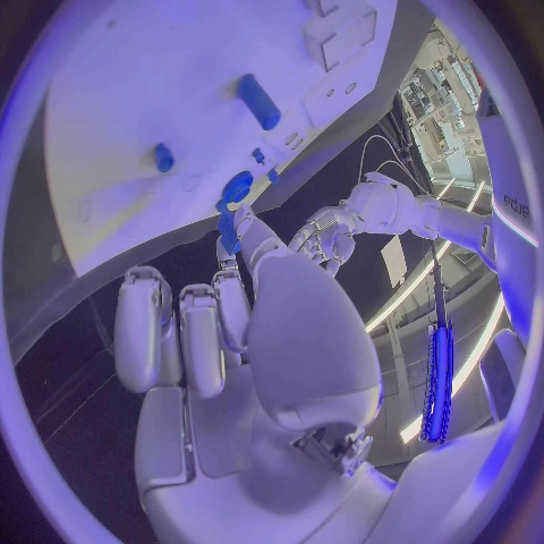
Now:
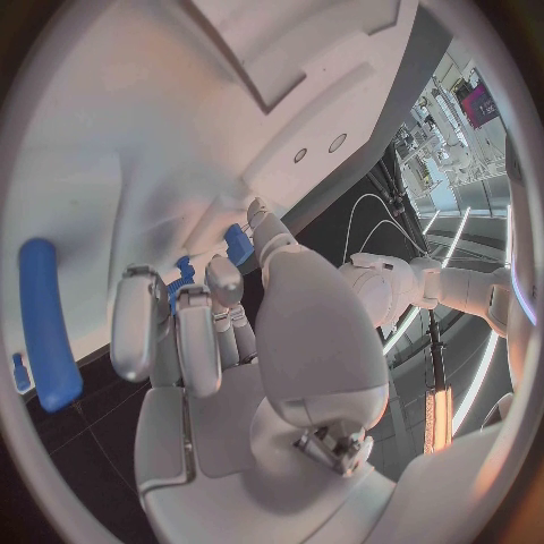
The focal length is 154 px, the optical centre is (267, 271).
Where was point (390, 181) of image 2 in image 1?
[398, 132]
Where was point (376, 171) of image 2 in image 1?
[386, 122]
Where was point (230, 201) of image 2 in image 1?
[292, 111]
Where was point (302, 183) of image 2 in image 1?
[327, 112]
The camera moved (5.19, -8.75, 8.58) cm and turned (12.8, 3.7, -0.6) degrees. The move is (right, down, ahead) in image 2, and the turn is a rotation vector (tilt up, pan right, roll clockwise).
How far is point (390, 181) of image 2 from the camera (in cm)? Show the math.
Same point in image 1: (398, 132)
Lens distortion: too large to triangulate
Depth by eye ≈ 52.4 cm
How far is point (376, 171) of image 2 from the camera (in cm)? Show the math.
Same point in image 1: (386, 122)
Lens distortion: too large to triangulate
Depth by eye ≈ 55.3 cm
